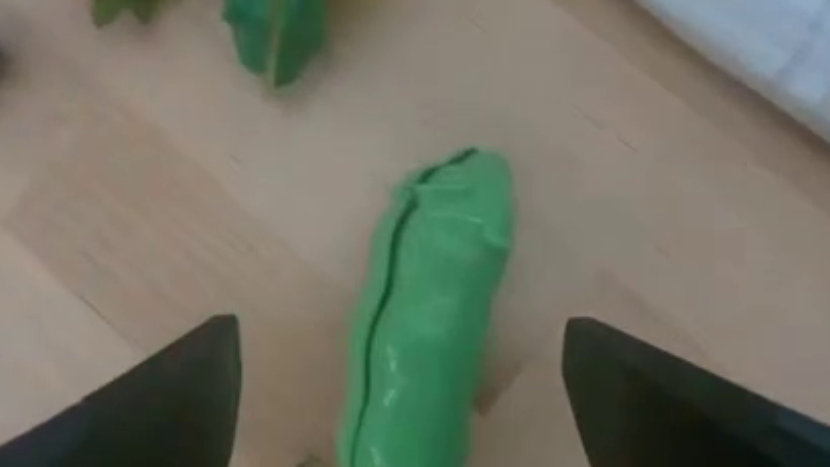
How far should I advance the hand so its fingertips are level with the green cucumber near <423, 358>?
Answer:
~1.0 in
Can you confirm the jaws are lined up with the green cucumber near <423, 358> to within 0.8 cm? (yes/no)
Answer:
no
